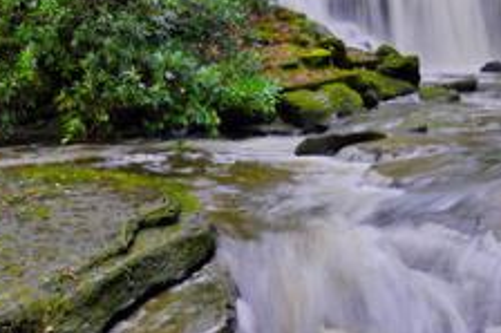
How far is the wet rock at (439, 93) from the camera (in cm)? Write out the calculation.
Endpoints: (417, 93), (461, 95)
True span ≈ 21.9 cm
Apparent span = √((461 - 417)² + (95 - 93)²) = 44 px
Focal length ≈ 940 px
Distance from the camera = focal length × true span / apparent span = 940 × 21.9 / 44 = 467.9 cm
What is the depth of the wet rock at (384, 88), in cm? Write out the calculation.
Endpoints: (347, 74), (412, 93)
True span ≈ 36.7 cm
Apparent span = √((412 - 347)² + (93 - 74)²) = 68 px
Distance from the camera = focal length × true span / apparent span = 940 × 36.7 / 68 = 507.3 cm
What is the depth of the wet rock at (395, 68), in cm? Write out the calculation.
Endpoints: (375, 53), (420, 68)
True span ≈ 25.6 cm
Apparent span = √((420 - 375)² + (68 - 53)²) = 47 px
Distance from the camera = focal length × true span / apparent span = 940 × 25.6 / 47 = 512.0 cm
